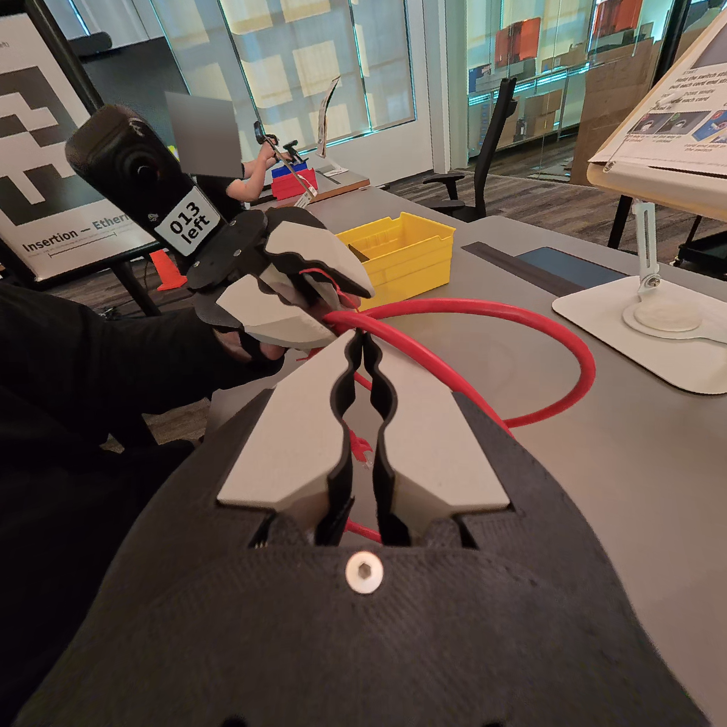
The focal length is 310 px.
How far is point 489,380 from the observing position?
15.13 inches

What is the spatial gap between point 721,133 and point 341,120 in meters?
5.307

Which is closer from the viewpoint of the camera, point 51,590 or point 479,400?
point 479,400

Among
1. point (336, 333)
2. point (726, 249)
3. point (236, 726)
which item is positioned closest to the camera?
point (236, 726)

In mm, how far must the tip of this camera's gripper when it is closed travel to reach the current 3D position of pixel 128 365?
308

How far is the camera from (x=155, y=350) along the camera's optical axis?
12.69 inches

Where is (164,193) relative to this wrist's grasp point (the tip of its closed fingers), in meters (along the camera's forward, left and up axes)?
(0.033, 0.121, 0.088)

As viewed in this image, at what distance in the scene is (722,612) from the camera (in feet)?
0.631

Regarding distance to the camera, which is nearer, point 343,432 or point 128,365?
point 343,432

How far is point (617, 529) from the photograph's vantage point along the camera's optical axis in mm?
237

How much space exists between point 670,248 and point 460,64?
406.5 cm

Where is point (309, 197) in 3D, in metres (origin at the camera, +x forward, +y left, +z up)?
(1.472, 0.260, 0.801)

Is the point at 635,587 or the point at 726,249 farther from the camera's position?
the point at 726,249

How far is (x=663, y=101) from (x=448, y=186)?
1689 mm

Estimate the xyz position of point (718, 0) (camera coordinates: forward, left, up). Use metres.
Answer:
(2.656, -3.094, 3.160)

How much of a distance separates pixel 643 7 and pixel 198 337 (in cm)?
674.2

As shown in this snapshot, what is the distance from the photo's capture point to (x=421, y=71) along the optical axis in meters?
4.322

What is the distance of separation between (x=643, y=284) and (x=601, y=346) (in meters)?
0.138

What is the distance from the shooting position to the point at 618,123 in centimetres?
247.6

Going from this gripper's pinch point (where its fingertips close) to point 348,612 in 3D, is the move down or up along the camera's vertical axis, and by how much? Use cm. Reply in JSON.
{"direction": "down", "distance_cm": 5.2}

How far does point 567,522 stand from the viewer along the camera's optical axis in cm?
6.1

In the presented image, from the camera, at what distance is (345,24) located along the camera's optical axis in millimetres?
3879

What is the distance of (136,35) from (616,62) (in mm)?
4720

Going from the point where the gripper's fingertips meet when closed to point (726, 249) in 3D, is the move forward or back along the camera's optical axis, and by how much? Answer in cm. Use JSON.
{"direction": "forward", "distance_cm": 142.1}

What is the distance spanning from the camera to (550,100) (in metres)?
4.309

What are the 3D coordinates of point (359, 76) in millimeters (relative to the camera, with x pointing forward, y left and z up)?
(4196, 49, 3951)

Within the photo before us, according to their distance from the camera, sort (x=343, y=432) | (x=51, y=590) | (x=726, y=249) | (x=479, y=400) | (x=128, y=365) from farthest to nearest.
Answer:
(x=726, y=249) → (x=128, y=365) → (x=51, y=590) → (x=479, y=400) → (x=343, y=432)
